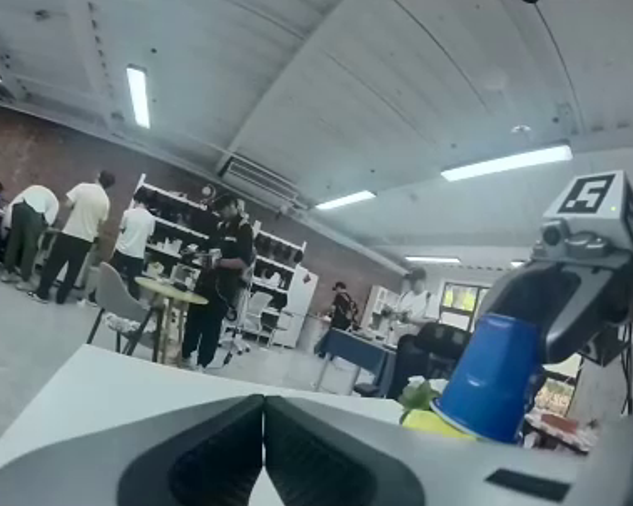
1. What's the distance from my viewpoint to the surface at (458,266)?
Approx. 5.13 m
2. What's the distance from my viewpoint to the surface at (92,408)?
Approx. 0.19 m
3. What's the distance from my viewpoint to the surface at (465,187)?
Approx. 3.14 m
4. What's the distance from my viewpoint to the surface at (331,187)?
Approx. 4.36 m
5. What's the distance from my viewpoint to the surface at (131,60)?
Approx. 2.02 m
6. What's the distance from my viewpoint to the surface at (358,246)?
Approx. 5.34 m
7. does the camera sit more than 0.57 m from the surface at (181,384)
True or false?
False
